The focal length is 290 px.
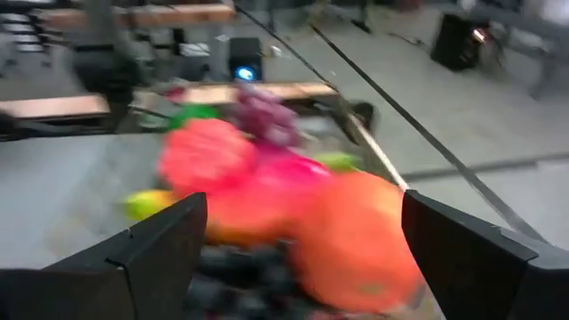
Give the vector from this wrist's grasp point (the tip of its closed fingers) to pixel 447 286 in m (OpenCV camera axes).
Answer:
(0.036, 0.018, -0.028)

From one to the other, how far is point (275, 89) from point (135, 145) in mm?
276

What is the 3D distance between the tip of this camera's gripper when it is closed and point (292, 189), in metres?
0.10

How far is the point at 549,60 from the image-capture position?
7.968 ft

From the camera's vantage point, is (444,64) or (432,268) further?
(444,64)

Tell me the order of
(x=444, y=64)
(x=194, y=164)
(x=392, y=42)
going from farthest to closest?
(x=392, y=42) → (x=444, y=64) → (x=194, y=164)

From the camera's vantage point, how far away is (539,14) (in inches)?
98.02

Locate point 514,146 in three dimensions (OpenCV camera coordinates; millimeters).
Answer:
(1504, -71, 1859)

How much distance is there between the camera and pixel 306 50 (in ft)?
10.77

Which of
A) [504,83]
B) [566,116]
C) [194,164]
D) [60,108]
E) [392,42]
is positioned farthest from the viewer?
[392,42]

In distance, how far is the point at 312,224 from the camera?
165mm

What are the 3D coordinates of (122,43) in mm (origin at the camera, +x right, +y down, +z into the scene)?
(-225, -160, 404)

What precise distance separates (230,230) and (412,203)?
0.13 meters

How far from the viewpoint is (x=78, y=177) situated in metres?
0.39

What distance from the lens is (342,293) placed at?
0.15 m

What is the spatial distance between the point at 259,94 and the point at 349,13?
4.75 metres

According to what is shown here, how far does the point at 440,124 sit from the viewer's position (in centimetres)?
206.2

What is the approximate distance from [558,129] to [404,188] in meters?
2.59

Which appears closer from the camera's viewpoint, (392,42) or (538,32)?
(538,32)

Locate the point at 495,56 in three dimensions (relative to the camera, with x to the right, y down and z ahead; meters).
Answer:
(2.192, -1.036, 2.948)

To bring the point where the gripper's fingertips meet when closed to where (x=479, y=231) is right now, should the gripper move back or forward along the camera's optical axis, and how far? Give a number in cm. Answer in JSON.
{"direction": "back", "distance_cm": 3.7}

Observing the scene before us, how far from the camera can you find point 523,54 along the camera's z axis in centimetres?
268.3

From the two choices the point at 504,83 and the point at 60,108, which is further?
the point at 504,83

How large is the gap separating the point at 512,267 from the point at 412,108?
2.43m

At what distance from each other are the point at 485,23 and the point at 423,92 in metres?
0.98

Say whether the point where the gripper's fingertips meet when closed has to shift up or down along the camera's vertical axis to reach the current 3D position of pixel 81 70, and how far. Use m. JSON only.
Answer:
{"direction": "up", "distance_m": 0.137}

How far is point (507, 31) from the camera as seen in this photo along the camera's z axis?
2.83 metres
